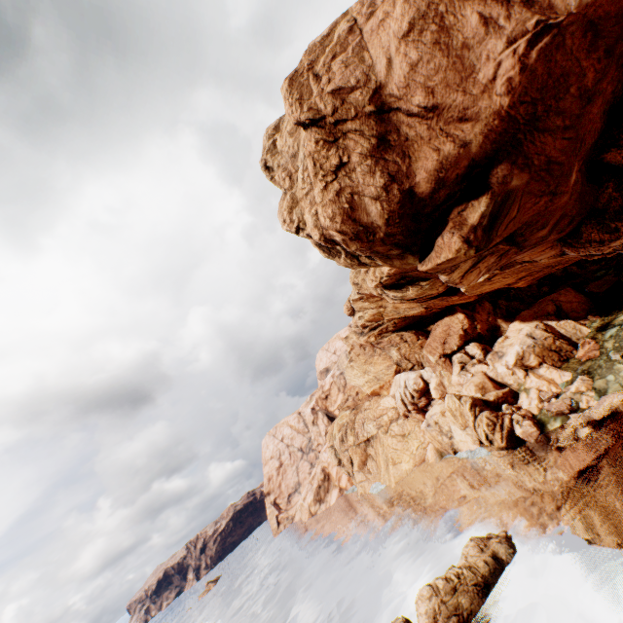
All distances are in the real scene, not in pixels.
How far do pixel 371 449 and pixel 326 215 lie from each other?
62005mm

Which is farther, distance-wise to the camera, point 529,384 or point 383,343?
point 383,343

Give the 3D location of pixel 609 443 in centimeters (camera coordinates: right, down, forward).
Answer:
(2471, 1092, 2580)

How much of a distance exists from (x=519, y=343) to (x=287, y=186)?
3772cm

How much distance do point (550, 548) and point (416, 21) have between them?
31.9 metres

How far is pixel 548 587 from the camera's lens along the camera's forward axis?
19.0 metres

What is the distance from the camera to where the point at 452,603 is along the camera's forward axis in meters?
21.5

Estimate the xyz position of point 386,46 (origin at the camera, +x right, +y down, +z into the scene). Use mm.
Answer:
(3525, -12394, 14555)

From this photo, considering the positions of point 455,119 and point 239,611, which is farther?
point 239,611

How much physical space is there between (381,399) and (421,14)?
6848 cm

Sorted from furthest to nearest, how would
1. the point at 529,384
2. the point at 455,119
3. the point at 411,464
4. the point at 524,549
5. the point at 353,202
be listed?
the point at 411,464
the point at 529,384
the point at 524,549
the point at 353,202
the point at 455,119

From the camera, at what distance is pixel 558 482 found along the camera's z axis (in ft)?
86.0

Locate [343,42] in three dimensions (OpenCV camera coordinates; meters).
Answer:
(1.68, -14.32, 16.58)

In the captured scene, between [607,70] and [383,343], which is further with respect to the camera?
[383,343]

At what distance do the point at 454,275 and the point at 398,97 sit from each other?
1186 centimetres

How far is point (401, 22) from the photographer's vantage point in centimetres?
1374

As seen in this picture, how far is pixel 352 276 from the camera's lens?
181 feet

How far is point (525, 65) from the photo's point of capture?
475 inches

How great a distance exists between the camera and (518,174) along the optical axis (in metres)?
15.0

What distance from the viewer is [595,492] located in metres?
22.6

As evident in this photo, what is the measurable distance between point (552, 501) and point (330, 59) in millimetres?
34842

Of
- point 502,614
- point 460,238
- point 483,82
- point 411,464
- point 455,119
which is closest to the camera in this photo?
point 483,82

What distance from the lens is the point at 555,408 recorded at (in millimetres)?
34062
